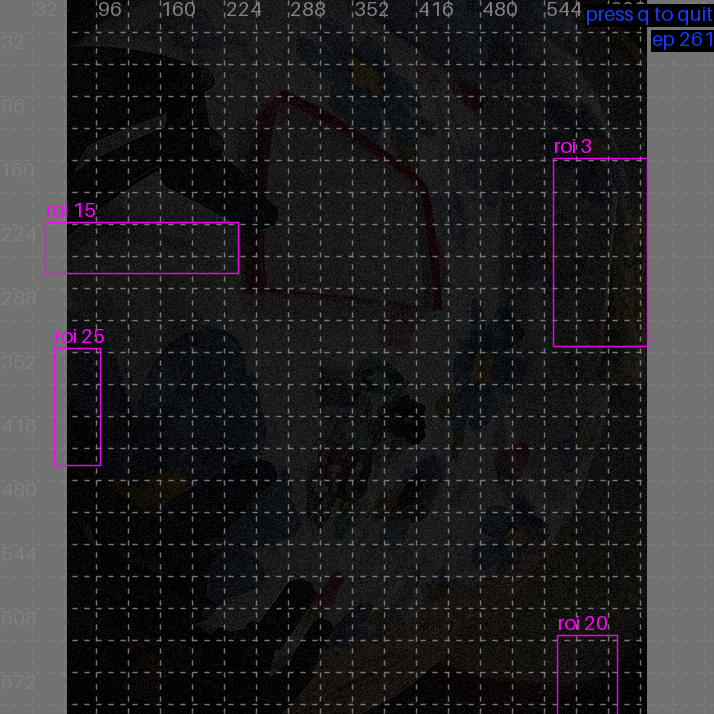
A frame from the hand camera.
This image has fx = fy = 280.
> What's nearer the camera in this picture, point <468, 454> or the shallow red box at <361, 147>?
shallow red box at <361, 147>
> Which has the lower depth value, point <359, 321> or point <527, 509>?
point <359, 321>
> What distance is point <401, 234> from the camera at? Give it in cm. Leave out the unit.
36.0
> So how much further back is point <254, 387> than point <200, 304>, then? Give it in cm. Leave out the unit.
2.6
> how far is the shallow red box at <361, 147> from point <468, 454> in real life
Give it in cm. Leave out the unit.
63.2
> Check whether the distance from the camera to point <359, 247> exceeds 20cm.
Yes.
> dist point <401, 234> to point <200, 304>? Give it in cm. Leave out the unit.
29.4
